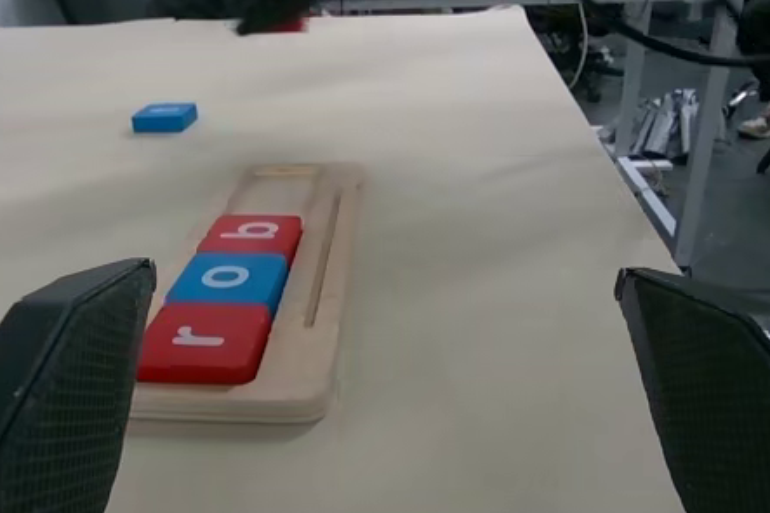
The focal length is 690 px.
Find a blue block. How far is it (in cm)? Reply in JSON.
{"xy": [216, 279], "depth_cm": 20.2}
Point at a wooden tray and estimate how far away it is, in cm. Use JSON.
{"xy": [292, 386], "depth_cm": 16.3}
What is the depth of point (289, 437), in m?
0.157
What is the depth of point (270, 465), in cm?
14.9
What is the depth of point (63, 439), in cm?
6.8
